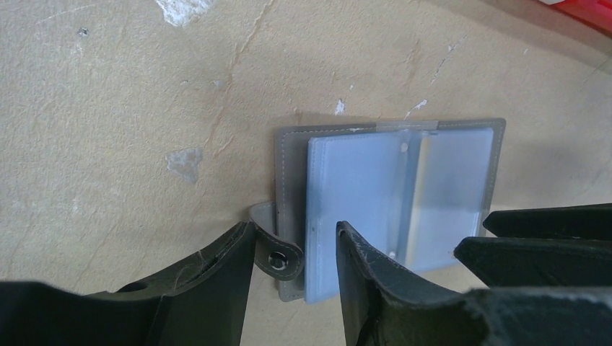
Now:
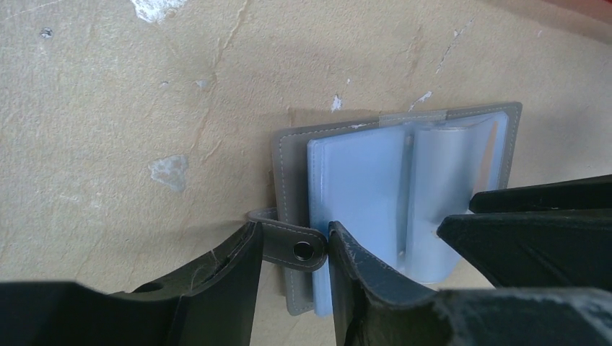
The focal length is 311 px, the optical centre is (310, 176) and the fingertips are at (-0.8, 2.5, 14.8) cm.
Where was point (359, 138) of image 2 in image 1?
[357, 140]
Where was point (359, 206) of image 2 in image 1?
[356, 203]
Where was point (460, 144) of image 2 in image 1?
[452, 152]
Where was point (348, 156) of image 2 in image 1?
[349, 156]
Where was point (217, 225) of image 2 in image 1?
[225, 216]
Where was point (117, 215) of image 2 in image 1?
[133, 202]
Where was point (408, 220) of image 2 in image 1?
[402, 223]
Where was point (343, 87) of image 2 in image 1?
[347, 92]
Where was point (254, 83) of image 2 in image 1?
[266, 85]
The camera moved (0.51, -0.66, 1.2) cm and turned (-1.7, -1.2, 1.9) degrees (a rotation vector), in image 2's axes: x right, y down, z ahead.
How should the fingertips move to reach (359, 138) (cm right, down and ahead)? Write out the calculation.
In image 1: (357, 140)
Lens distortion: small
With the camera's turn undone = (357, 140) rotated by (1.7, 1.2, -1.9) degrees = (363, 129)
Parallax in y = 129 - 138 = -9 px, too small to triangulate
Depth ≈ 15.6 cm
Right of the camera = (x - centre x) * depth / focal length = (359 - 310) * 15.6 / 311 = 2.5 cm
Down from the camera = (y - centre y) * depth / focal length = (138 - 176) * 15.6 / 311 = -1.9 cm
From the fingertips = (right, down, depth) - fingertips = (2.5, -1.9, 15.6) - (-0.8, 2.5, 14.8) = (3.3, -4.4, 0.8) cm
Is that point where the fingertips would close? no
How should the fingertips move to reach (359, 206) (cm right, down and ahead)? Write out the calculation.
In image 1: (356, 203)
Lens distortion: small
With the camera's turn undone = (356, 203) rotated by (1.7, 1.2, -1.9) degrees = (363, 192)
Parallax in y = 192 - 206 = -14 px
Pixels from centre = 192 - 176 = 16 px
Depth = (focal length * move down - pixels from centre * move ahead) / parallax = (311 * (-0.66) - 16 * 1.2) / (-14) = (-205.26 - 19.2) / (-14) = -224.46 / (-14) = 16.0 cm
Right of the camera = (x - centre x) * depth / focal length = (359 - 310) * 16.0 / 311 = 2.5 cm
Down from the camera = (y - centre y) * depth / focal length = (206 - 176) * 16.0 / 311 = 1.5 cm
From the fingertips = (right, down, depth) - fingertips = (2.5, 1.5, 16.0) - (-0.8, 2.5, 14.8) = (3.3, -1.0, 1.2) cm
Is that point where the fingertips would close? maybe
